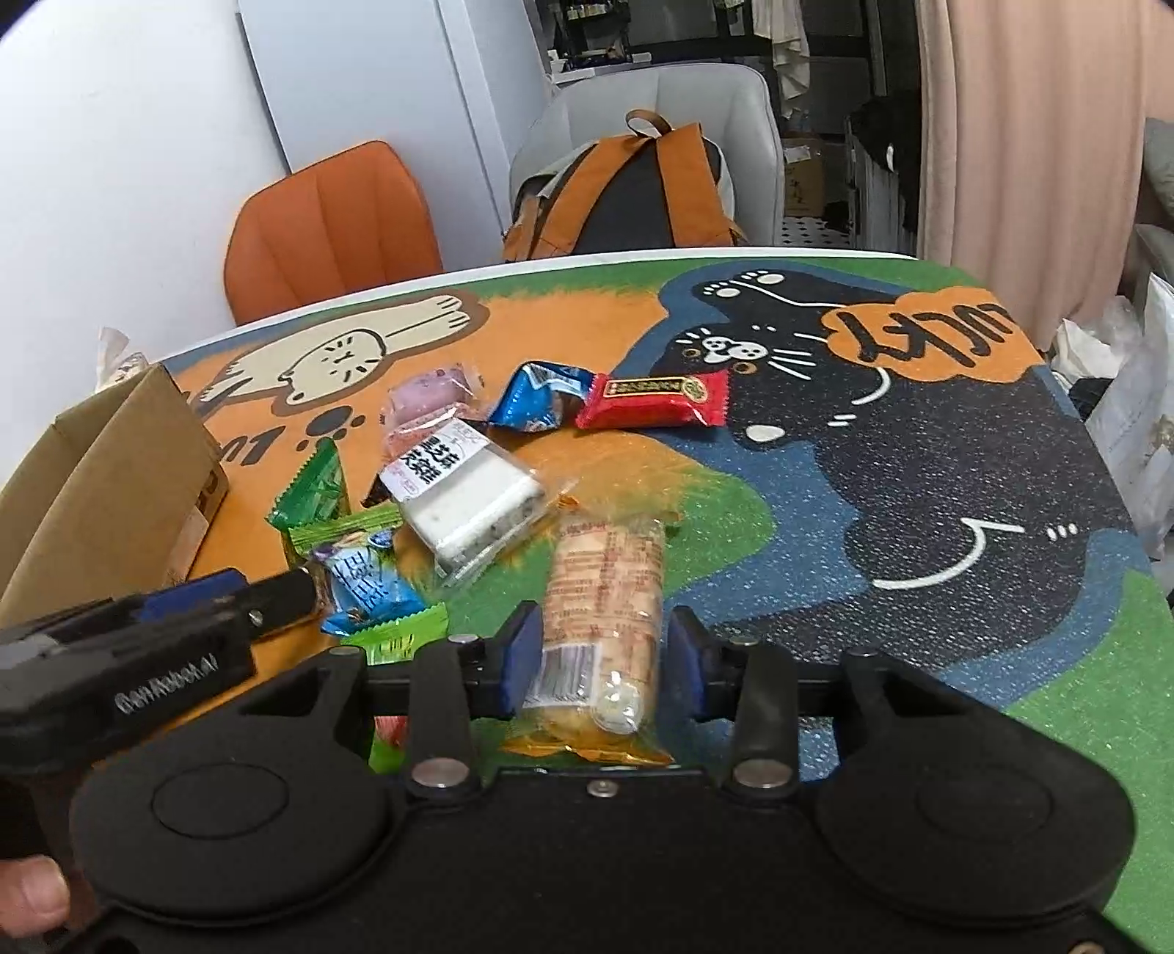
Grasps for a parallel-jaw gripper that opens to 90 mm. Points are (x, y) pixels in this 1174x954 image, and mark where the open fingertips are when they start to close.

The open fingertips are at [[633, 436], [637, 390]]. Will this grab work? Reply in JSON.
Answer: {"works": true}

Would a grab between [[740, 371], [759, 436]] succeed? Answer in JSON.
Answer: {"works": false, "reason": "slips"}

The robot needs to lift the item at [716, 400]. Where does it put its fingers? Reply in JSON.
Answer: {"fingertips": [[602, 455], [627, 371]]}

